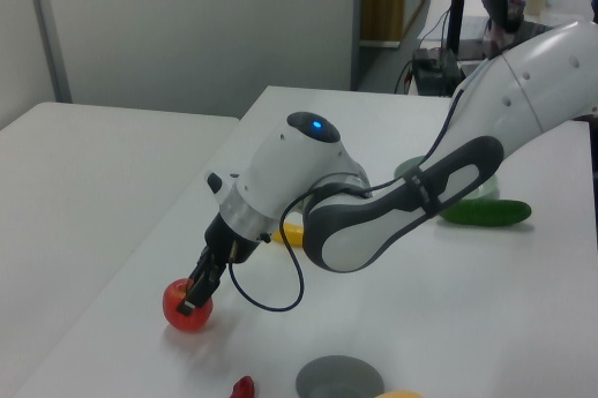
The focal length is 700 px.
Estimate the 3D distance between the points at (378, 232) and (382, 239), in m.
0.013
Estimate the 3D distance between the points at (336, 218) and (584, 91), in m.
0.313
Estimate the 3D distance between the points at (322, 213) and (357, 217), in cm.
4.6
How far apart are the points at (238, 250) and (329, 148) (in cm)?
19.7
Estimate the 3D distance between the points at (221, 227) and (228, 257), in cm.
4.5
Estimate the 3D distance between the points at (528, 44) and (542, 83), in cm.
5.8
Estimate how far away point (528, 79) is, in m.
0.808
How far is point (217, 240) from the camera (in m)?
0.983
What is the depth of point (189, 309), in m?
1.045
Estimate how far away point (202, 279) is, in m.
0.983
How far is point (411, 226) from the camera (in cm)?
86.2
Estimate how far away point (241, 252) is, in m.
0.985
